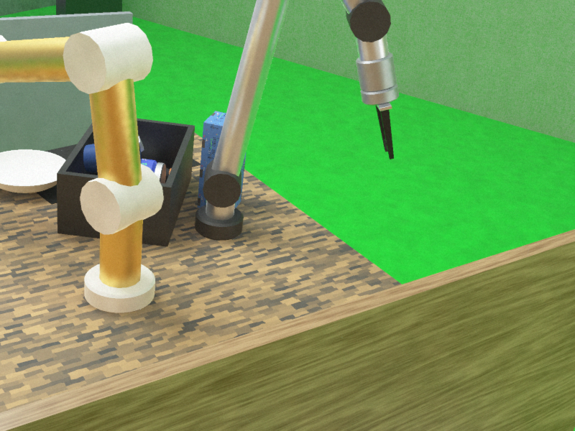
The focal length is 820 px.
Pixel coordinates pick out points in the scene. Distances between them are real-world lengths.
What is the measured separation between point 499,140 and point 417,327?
3.492 meters

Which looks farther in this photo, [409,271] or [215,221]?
[409,271]

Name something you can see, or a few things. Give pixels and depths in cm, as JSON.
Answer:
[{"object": "bowl", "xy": [29, 170], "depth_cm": 167.3}]

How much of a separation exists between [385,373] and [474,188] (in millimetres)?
2857

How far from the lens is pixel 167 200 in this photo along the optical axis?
1.437 m

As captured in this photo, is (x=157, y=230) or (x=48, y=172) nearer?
(x=157, y=230)

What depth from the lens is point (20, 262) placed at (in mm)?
1380

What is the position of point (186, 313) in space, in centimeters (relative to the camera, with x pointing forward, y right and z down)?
(130.6, -16.1, 15.7)

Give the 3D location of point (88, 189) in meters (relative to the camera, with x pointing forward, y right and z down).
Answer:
(1.215, -0.296, -0.038)

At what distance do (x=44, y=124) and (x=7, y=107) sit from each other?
0.112 meters

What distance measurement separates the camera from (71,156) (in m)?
1.488

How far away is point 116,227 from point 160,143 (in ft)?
1.710

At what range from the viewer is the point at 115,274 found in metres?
1.273

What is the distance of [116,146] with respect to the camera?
1.183 metres

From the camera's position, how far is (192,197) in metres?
1.669

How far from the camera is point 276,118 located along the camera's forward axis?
4071 millimetres

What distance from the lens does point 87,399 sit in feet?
2.060

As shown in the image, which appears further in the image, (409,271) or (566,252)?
(409,271)
